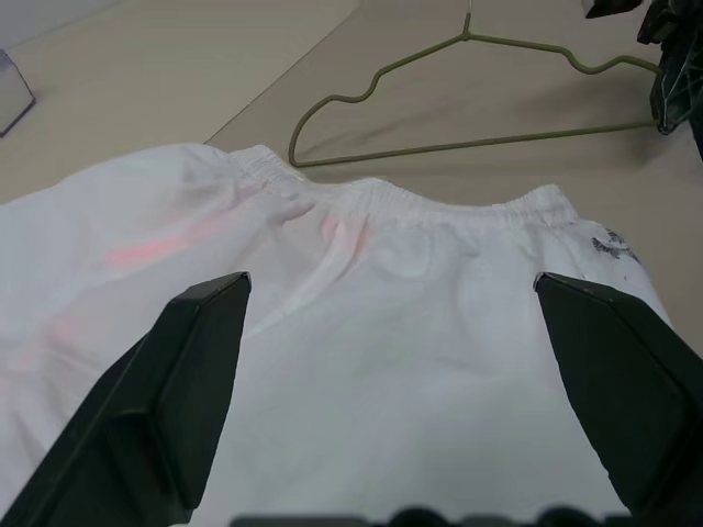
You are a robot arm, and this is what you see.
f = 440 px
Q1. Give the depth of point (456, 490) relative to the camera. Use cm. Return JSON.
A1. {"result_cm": 16.0}

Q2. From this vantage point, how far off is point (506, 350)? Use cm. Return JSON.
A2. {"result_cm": 19.8}

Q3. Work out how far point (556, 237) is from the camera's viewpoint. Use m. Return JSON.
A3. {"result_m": 0.237}

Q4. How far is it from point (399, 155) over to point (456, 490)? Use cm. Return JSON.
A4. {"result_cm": 23.9}

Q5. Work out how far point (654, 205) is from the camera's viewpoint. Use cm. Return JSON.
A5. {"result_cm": 27.5}

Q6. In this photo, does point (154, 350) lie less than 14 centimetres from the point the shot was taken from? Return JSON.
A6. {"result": true}

